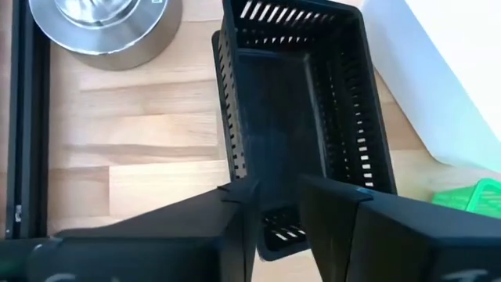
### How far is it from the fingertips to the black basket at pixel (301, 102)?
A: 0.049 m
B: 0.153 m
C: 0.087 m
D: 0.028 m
B

